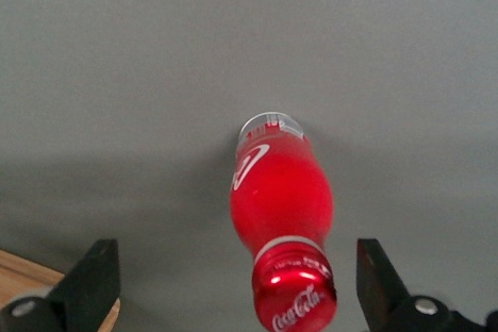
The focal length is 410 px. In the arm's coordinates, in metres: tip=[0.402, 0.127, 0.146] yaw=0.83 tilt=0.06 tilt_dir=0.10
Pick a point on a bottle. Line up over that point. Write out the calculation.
Bottle: at (283, 212)
Where the gripper would land: (234, 213)
Gap right in the picture ≈ 0.020 m
Gap up in the picture ≈ 0.008 m
Picture right, in the arm's axes = (cos(yaw), sin(yaw)) = (cos(0.83), sin(0.83)) = (0.675, 0.738)
Picture up, in the arm's axes = (-sin(yaw), cos(yaw)) = (-0.738, 0.675)
Move = gap right · picture right + gap up · picture up = 0.020 · (0.675, 0.738) + 0.008 · (-0.738, 0.675) = (0.008, 0.020) m
Target = tip + move = (0.402, 0.127) + (0.008, 0.020) = (0.410, 0.147) m
Length of the move = √(0.008² + 0.020²) = 0.022 m
Lined up before the move (within 0.02 m)? 0.022 ≥ 0.02, so no
